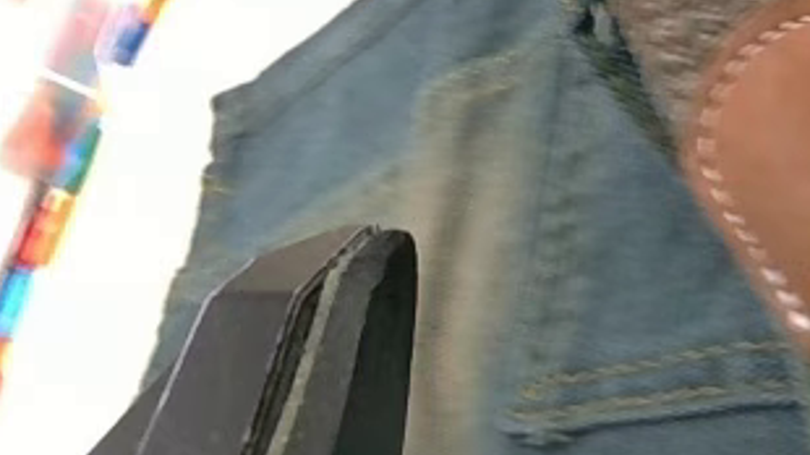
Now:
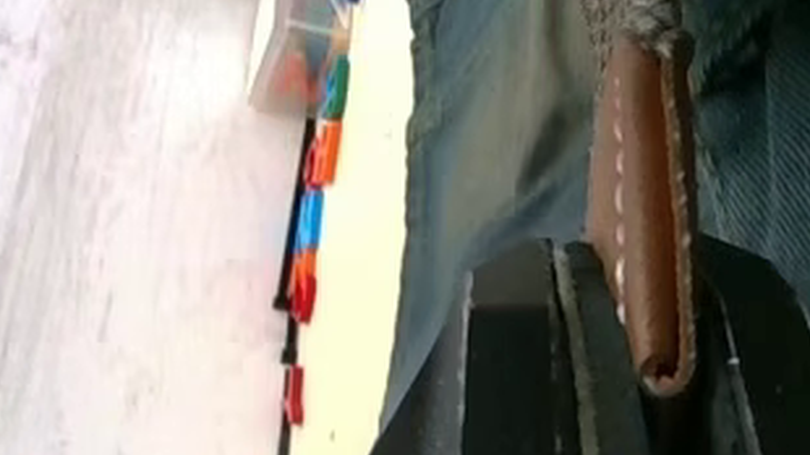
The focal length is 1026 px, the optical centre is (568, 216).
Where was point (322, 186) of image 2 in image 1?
[36, 267]
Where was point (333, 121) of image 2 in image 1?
[66, 193]
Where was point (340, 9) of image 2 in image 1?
[104, 68]
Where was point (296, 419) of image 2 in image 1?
out of view
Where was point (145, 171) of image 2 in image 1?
out of view
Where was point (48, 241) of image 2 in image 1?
out of view
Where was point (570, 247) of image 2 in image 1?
on the gripper
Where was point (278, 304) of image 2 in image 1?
out of view
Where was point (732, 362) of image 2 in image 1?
on the gripper
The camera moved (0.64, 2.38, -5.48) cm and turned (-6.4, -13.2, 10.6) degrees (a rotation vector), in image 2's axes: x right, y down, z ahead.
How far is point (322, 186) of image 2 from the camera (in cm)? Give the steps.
Match in image 1: (36, 267)
Lens distortion: small
Without the rotation = (36, 267) rotated by (6.4, 13.2, -10.6) degrees = (315, 221)
Shift in y = 221 - 186 = 35 px
Pixels from centre = 221 - 216 = 5 px
Depth = (focal length · move down - pixels from centre · move ahead) / shift = (1026 · 2.38 - 5 · (-5.48)) / 35 = (2441.88 - (-27.4)) / 35 = 2469.28 / 35 = 70.6 cm
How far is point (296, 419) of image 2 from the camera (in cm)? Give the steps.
Match in image 1: out of view, so can't triangulate
Depth by eye ≈ 63.7 cm
